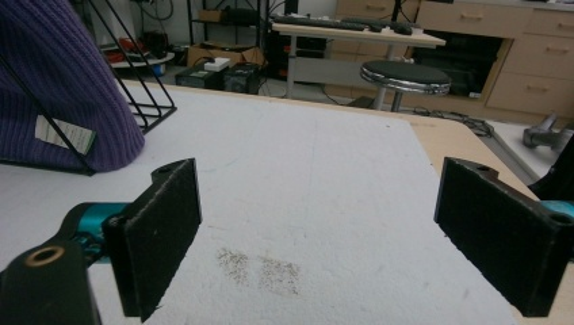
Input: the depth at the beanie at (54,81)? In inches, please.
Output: around 8.7 inches
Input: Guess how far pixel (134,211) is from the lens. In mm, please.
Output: around 65 millimetres
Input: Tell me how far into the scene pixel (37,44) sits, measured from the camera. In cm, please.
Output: around 20.1 centimetres
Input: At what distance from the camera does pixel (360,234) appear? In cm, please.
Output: around 20.9 centimetres
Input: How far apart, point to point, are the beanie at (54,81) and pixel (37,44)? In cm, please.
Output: around 2.9 centimetres
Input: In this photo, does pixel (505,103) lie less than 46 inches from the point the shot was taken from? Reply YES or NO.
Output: NO
